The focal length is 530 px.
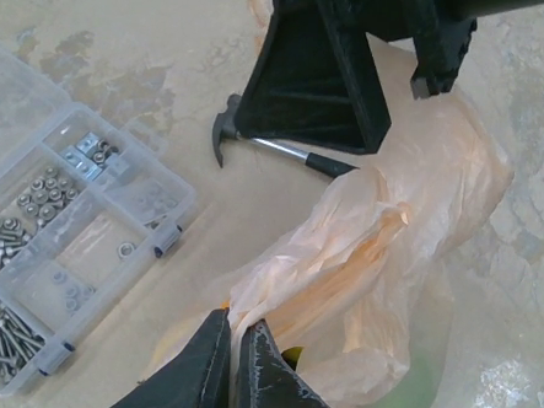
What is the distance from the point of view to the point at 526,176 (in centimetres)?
46.6

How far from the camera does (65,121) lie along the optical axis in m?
0.463

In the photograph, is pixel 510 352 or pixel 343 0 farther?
pixel 510 352

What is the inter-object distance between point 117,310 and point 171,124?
0.560 feet

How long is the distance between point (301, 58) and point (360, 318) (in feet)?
0.340

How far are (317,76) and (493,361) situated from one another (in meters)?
0.293

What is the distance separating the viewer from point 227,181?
0.452 m

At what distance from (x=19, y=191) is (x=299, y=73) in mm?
315

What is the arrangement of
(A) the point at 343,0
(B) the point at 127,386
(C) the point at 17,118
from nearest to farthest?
(A) the point at 343,0, (B) the point at 127,386, (C) the point at 17,118

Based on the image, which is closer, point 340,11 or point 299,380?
point 299,380

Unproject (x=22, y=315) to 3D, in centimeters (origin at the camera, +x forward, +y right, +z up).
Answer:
(38.7, -18.7, -8.3)

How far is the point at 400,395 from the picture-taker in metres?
0.375

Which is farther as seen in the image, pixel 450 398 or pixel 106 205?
pixel 106 205

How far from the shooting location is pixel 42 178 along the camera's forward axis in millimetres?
443

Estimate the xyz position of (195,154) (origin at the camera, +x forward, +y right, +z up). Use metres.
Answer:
(0.462, -0.066, 0.043)

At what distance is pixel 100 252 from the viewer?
419 mm

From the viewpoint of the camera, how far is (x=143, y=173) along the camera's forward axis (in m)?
0.442

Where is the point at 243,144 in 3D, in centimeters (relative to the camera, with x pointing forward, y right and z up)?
(46.8, -2.5, 5.2)

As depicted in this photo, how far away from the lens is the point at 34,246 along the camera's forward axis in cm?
41.3

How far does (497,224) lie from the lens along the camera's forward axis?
44.5 cm

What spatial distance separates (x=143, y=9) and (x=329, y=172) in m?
0.253

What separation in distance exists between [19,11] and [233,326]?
0.499 metres

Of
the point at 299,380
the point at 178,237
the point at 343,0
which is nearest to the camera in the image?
the point at 299,380
